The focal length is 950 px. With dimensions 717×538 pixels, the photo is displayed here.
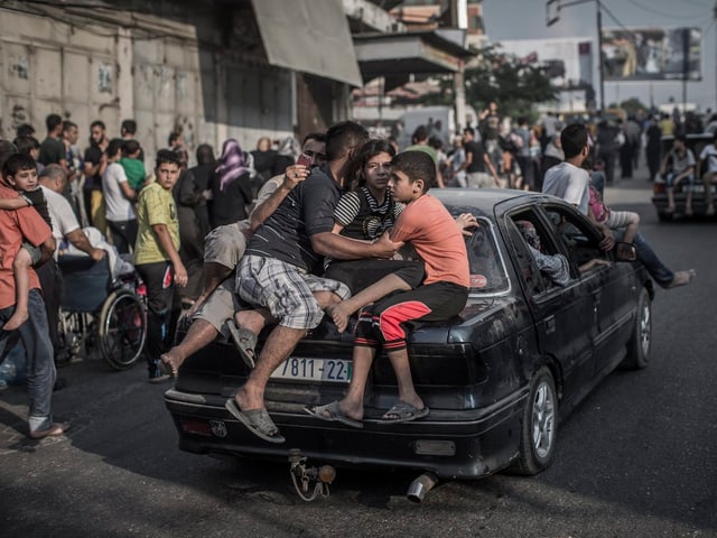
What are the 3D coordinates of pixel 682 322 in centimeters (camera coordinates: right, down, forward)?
(317, 52, 934)

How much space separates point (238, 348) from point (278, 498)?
2.79ft

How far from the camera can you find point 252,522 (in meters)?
4.66

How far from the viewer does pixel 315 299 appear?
189 inches

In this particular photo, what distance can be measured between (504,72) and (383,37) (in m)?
25.0

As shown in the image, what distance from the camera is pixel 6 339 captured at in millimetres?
6559

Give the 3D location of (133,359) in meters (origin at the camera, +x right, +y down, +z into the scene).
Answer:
(-2.05, 0.83, 8.73)

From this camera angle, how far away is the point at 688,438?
576 centimetres

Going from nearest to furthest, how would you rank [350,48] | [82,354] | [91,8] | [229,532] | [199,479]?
[229,532] → [199,479] → [82,354] → [91,8] → [350,48]

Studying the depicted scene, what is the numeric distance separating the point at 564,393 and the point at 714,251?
32.5 ft

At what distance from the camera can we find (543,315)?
5316mm

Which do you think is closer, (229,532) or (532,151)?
(229,532)

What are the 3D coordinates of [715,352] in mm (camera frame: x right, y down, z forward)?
(2998, 701, 8016)

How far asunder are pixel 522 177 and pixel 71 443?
1844cm

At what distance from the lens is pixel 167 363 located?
4.91 meters

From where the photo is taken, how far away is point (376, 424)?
4516 mm

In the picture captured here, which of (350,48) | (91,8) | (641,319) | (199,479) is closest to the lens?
(199,479)

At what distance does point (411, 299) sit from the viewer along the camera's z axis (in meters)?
4.65

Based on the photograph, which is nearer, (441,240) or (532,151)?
(441,240)

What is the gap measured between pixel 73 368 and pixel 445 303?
5058 mm

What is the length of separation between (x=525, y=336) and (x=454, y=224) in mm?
707

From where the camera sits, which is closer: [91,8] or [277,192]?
[277,192]

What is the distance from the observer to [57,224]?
26.9ft
